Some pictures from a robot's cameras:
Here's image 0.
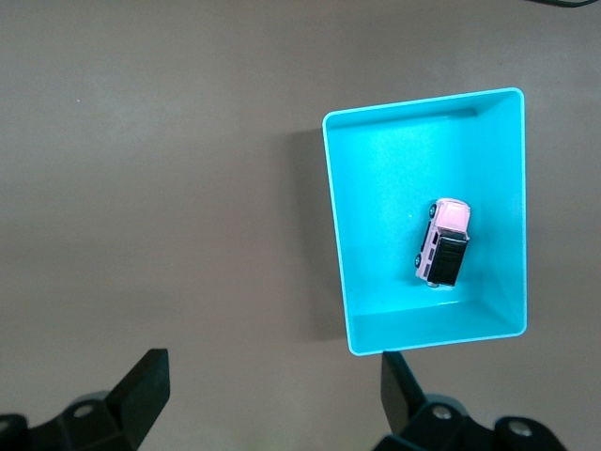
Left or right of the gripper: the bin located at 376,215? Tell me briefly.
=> The bin located at 376,215? right.
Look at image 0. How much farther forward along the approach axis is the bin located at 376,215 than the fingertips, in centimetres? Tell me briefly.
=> Around 39.5 centimeters forward.
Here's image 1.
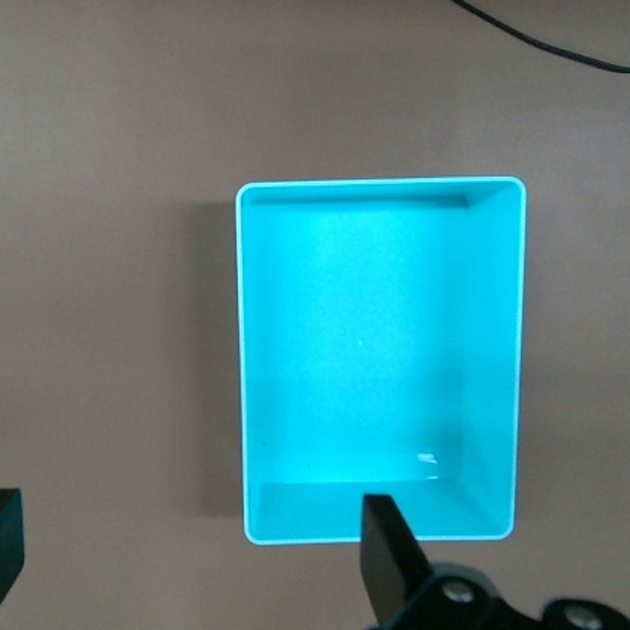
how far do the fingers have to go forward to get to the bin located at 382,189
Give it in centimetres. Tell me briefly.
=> 34.6 centimeters or so.
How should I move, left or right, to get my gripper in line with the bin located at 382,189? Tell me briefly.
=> Looks like right.
